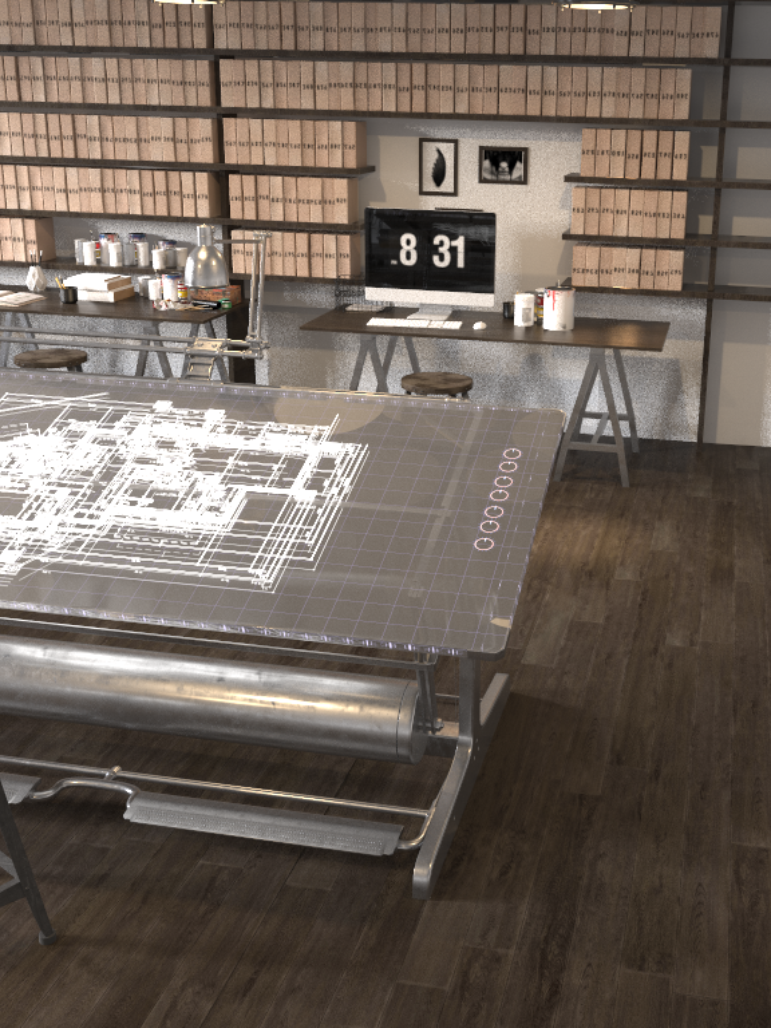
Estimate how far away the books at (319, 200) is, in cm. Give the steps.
Endpoints: (321, 178), (321, 222)
Actual span ~ 22.6 cm
Apparent span = 222 - 178 = 44 px
Focal length ~ 1190 px
Distance = focal length * actual span / apparent span = 1190 * 22.6 / 44 = 611.2 cm
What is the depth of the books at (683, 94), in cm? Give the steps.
Endpoints: (684, 68), (681, 120)
Actual span ~ 24.0 cm
Apparent span = sqrt((684 - 681)**2 + (120 - 68)**2) = 52 px
Distance = focal length * actual span / apparent span = 1190 * 24.0 / 52 = 549.2 cm
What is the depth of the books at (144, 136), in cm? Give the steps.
Endpoints: (144, 116), (144, 160)
Actual span ~ 22.7 cm
Apparent span = 160 - 116 = 44 px
Distance = focal length * actual span / apparent span = 1190 * 22.7 / 44 = 613.9 cm
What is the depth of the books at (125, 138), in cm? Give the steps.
Endpoints: (124, 116), (126, 159)
Actual span ~ 22.2 cm
Apparent span = sqrt((126 - 124)**2 + (159 - 116)**2) = 43 px
Distance = focal length * actual span / apparent span = 1190 * 22.2 / 43 = 614.4 cm
